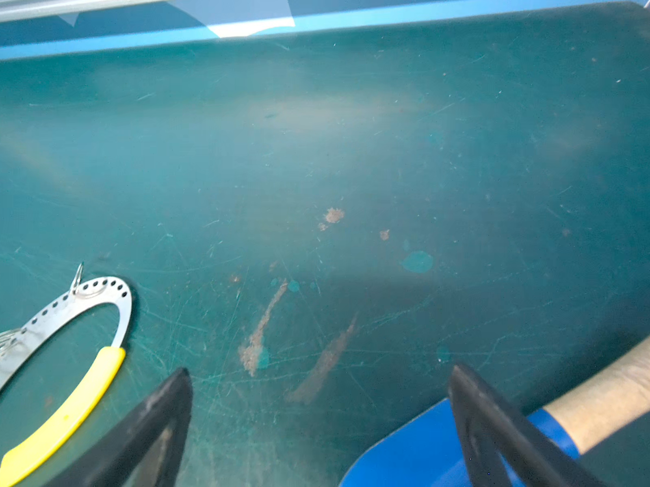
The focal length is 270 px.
How far does the spot at [330, 352] lie from the point of view of this shot, in mm? Say it as you would aloud. One hundred sixty-six millimetres
Work out how far the spot at [292, 294] is from the camera's viewpoint. (Unit: mm) Say it as you would aloud. One hundred eighty-five millimetres
I need the actual distance from the spot at [16, 218] to the spot at [538, 268], not the on-screen one. (Unit: mm) Say it as you would aloud. Four hundred thirty-six millimetres
the camera and the spot at [155, 433] less than 30 millimetres apart? No
Tell me how far into the scene the spot at [538, 268] sits, measured from the camera. (Unit: mm) Say it as you would aloud. One hundred seventy-two millimetres
